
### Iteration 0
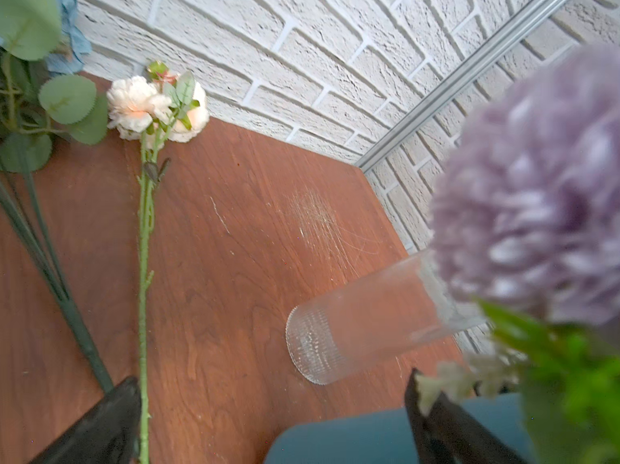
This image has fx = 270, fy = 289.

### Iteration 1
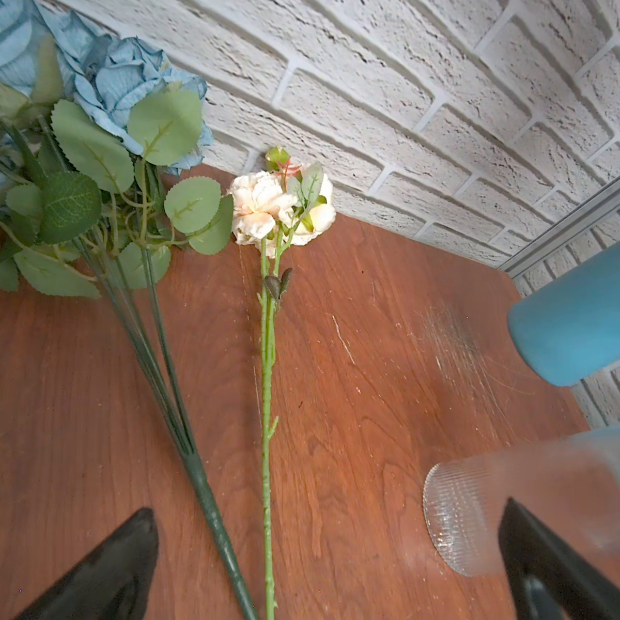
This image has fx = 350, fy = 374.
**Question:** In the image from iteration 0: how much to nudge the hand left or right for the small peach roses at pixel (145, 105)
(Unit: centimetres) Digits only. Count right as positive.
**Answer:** -13.5


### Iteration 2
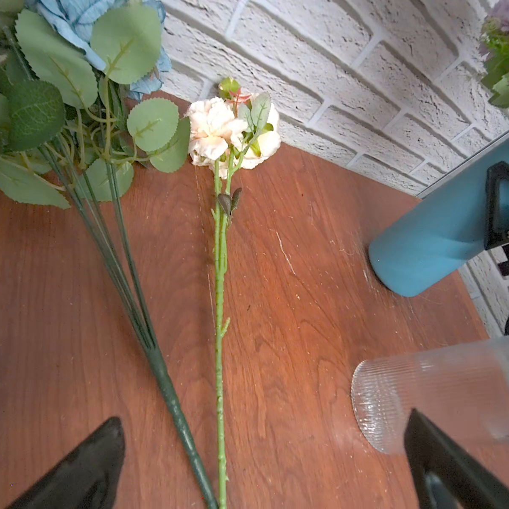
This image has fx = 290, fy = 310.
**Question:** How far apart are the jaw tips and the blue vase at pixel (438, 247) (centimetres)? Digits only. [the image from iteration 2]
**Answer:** 34.5


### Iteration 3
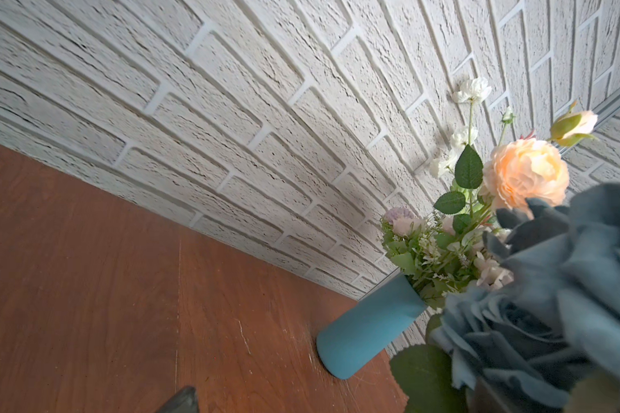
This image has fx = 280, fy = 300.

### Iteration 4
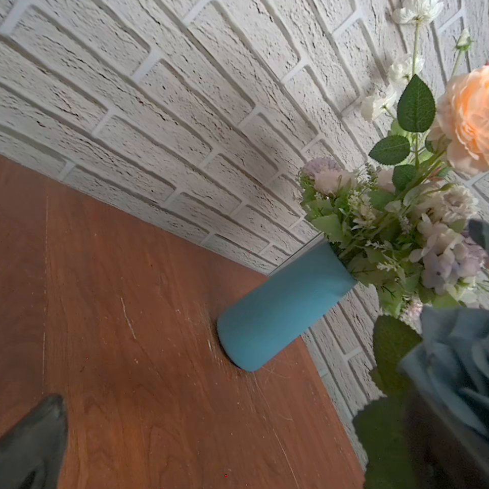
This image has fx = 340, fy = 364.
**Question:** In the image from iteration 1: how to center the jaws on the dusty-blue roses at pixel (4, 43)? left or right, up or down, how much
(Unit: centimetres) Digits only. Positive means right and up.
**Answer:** (-14.7, 12.4)

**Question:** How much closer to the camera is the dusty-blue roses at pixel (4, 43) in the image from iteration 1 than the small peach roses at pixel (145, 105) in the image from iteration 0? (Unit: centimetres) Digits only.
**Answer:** 13.2

